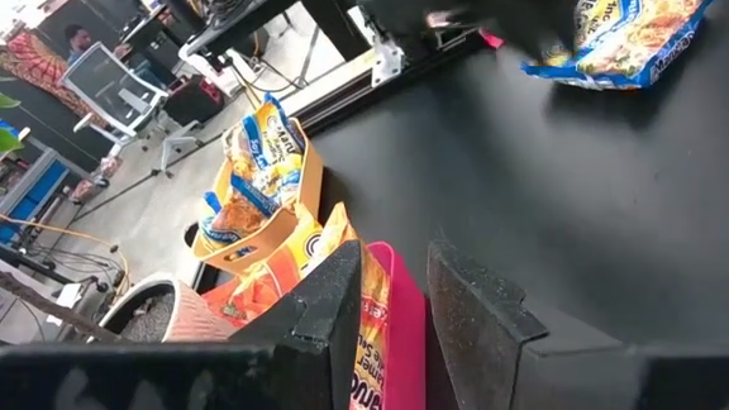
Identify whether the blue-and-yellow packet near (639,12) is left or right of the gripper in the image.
right
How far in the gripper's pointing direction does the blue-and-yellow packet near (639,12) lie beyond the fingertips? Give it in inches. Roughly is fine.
12 in
